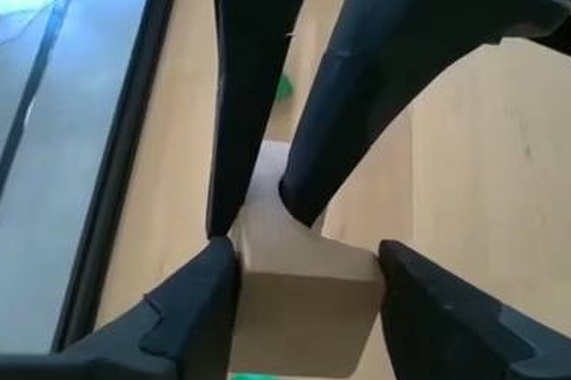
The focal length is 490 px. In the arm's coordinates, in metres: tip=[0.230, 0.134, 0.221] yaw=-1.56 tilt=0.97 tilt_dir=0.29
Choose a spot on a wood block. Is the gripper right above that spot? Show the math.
Wood block: pixel (312, 283)
Spot straight below the gripper: (310, 263)
Gap right in the picture ≈ 0.003 m
Gap up in the picture ≈ -0.007 m
Picture right, in the arm's axes = (cos(yaw), sin(yaw)) = (cos(-1.56), sin(-1.56)) = (0.011, -1.000)
Picture up, in the arm's axes = (-sin(yaw), cos(yaw)) = (1.000, 0.011)
Move = gap right · picture right + gap up · picture up = 0.003 · (0.011, -1.000) + (-0.007) · (1.000, 0.011) = (-0.007, -0.003) m
New position = tip + move = (0.230, 0.134) + (-0.007, -0.003) = (0.223, 0.131) m
Distance to move = √((-0.007)² + (-0.003)²) = 0.008 m
Lined up (within 0.02 m)? 0.008 < 0.02, so yes
